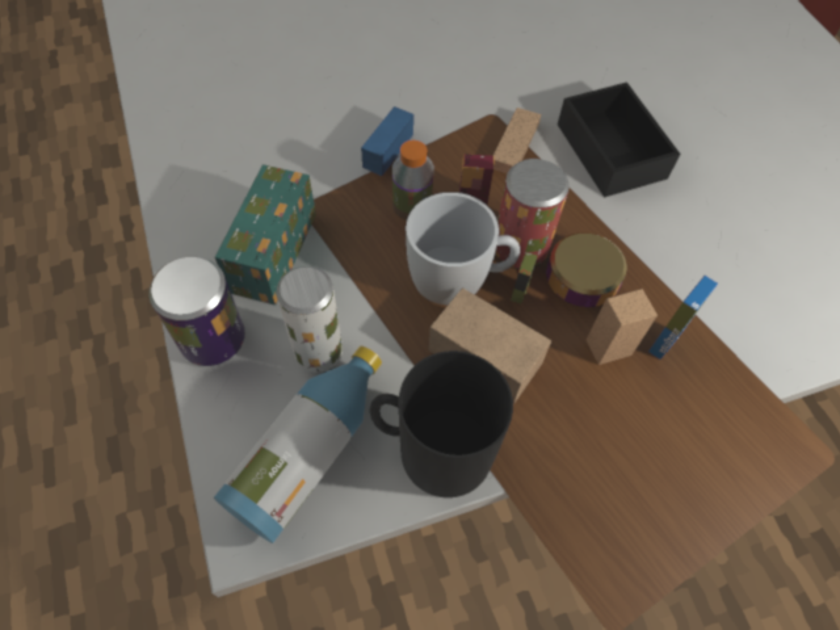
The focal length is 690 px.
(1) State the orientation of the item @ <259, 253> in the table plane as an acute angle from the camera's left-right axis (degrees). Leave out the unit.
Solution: 75
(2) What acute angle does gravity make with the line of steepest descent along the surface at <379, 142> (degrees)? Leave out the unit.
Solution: 89
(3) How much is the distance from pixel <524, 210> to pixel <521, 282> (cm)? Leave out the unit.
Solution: 8
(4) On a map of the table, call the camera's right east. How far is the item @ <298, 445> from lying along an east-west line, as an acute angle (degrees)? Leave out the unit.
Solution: 57
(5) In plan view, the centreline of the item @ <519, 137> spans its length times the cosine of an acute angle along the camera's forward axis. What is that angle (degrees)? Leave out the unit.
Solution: 20
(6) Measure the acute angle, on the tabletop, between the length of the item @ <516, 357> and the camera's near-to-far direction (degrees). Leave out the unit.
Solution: 57
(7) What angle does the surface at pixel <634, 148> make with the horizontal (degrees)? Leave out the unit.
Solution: 1
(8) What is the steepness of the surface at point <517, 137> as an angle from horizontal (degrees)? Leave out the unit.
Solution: 0
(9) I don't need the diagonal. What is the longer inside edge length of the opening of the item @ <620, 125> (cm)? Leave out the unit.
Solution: 12
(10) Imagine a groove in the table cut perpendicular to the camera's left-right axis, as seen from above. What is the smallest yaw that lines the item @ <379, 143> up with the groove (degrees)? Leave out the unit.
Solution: 26
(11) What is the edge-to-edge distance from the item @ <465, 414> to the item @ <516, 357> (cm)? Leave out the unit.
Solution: 4
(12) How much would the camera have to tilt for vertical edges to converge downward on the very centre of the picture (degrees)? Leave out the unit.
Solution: 30
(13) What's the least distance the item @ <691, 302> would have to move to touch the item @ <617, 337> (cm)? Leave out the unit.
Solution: 2
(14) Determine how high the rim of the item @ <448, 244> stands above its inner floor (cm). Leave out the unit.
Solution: 9
